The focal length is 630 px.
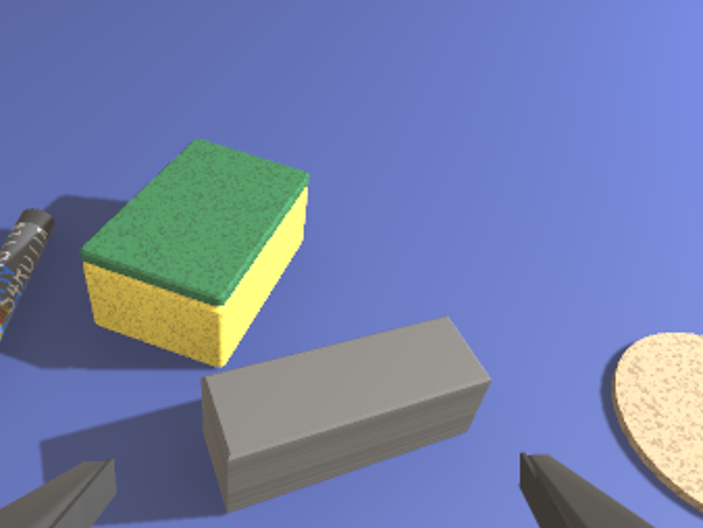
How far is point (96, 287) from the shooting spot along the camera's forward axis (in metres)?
0.23

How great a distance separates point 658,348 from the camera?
28.0cm

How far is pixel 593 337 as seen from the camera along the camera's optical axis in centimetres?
28.5

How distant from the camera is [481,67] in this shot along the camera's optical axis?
0.48 m

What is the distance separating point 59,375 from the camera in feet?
0.77

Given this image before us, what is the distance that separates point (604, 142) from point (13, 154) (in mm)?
358

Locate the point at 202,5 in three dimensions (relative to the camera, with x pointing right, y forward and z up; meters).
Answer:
(-0.115, 0.495, 0.201)

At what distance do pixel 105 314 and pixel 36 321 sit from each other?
30 millimetres

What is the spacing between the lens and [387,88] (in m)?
0.44

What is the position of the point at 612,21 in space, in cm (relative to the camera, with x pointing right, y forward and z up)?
(25.2, 60.3, 23.4)

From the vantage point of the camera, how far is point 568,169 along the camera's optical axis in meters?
0.39

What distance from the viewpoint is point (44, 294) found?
0.26m

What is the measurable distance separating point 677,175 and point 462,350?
0.27 m
